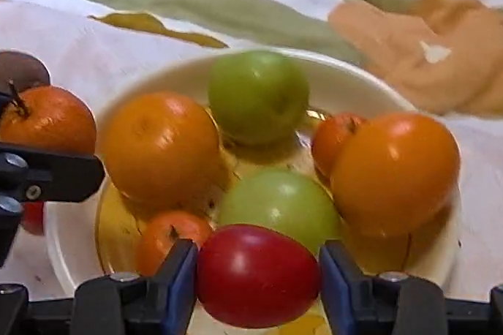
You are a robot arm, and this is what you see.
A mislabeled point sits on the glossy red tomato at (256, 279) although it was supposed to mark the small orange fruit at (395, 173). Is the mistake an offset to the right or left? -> Left.
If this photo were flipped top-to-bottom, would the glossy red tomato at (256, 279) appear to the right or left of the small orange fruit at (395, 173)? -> Left.
